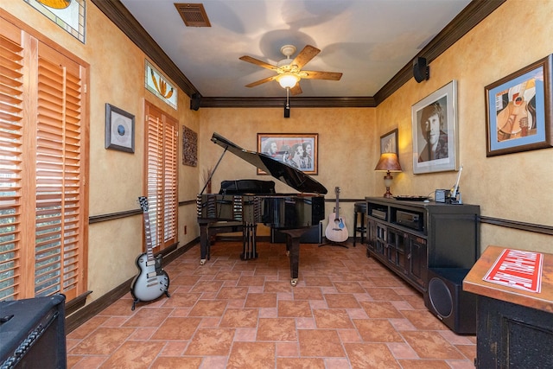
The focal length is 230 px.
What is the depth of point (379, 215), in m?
3.03
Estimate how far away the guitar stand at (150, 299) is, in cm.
200.0
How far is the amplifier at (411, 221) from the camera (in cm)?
231.6
